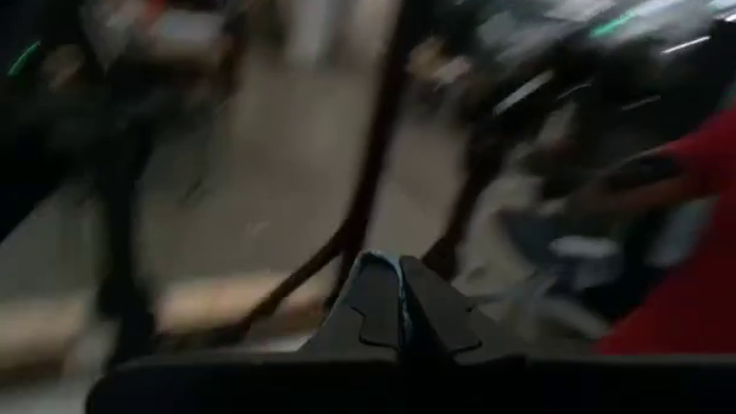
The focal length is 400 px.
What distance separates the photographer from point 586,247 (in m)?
2.028

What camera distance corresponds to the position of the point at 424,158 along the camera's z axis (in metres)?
3.172

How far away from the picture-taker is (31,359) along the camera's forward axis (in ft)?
2.125

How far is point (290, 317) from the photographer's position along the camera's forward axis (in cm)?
84.9

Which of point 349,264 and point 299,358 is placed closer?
point 299,358

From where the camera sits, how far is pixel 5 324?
701 millimetres

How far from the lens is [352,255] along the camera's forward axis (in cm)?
72.1

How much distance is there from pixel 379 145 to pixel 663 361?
58.6 cm

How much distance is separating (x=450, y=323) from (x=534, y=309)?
99.46 inches

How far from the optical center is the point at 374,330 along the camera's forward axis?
6.7cm

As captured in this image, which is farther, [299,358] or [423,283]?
[423,283]

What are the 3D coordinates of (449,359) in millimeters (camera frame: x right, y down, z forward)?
(13, 24, 61)

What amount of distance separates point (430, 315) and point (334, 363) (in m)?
0.038

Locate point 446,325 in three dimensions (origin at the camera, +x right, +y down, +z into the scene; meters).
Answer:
(0.014, 0.021, 0.068)

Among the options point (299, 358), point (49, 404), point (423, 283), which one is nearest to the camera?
point (299, 358)

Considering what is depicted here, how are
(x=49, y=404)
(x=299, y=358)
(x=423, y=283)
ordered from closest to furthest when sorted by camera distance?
1. (x=299, y=358)
2. (x=423, y=283)
3. (x=49, y=404)

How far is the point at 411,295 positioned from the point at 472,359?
0.028 metres

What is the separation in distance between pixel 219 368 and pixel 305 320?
2.792 feet

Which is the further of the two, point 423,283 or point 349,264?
point 349,264

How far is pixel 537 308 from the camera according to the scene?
2293 millimetres

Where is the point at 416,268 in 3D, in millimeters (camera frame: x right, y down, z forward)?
(12, 15, 96)

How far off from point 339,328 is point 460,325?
2.1cm

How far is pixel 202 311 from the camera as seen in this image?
0.832 m
